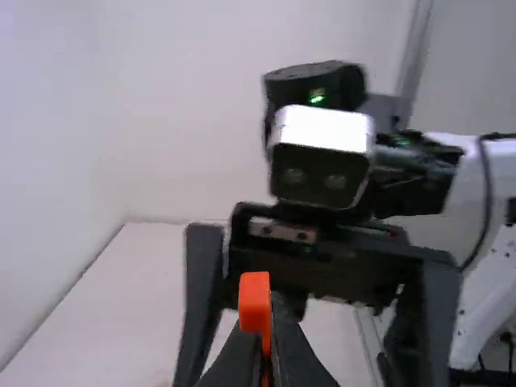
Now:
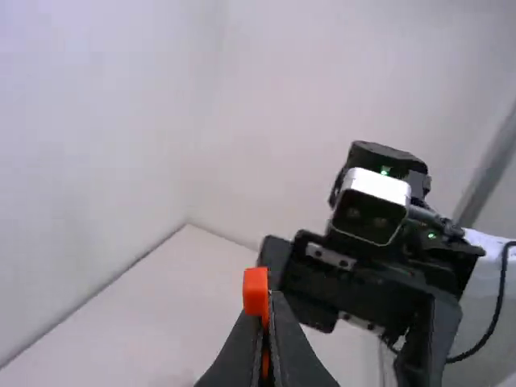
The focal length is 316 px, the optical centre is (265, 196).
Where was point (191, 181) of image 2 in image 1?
[115, 175]
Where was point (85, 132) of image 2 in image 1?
out of view
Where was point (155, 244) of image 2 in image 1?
[95, 254]
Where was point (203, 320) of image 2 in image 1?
[165, 315]
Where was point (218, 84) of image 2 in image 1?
[107, 61]
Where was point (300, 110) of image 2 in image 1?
[205, 67]
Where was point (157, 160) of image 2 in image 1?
[60, 164]
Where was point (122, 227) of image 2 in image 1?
[42, 249]
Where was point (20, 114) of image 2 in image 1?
out of view
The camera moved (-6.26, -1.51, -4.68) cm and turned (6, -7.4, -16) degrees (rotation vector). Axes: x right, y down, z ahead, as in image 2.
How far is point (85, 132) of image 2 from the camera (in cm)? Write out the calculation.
Same point in image 1: out of view, so can't triangulate
Estimated depth ≈ 55.1 cm
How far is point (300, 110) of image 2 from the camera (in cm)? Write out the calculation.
Same point in image 1: (205, 67)
Lens distortion: small
Without the rotation = (205, 67) rotated by (-6, 7.4, 16) degrees = (279, 99)
Disparity in x = 279 - 300 = -21 px
Pixels from centre = 279 - 265 = 14 px
Depth = (focal length × move right - pixels from centre × move ahead) / disparity = (316 × (-6.26) - 14 × (-4.68)) / (-21) = (-1978.16 - (-65.52)) / (-21) = -1912.64 / (-21) = 91.1 cm
